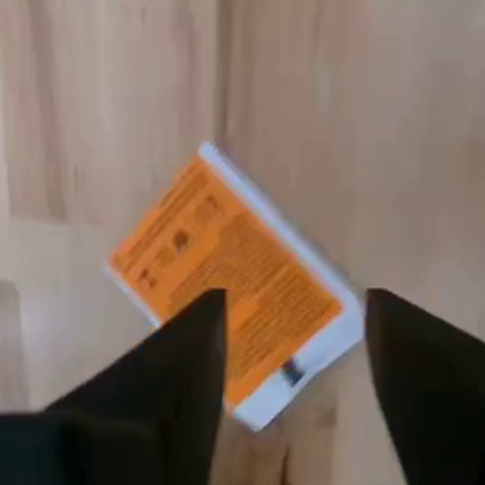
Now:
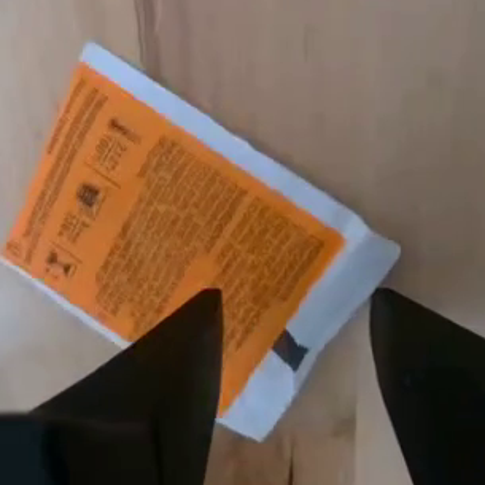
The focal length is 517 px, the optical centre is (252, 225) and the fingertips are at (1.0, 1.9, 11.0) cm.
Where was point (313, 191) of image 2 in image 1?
[328, 271]
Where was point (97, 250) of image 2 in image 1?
[178, 276]
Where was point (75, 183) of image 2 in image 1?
[174, 228]
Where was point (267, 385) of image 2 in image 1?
[273, 395]
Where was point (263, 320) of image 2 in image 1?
[278, 348]
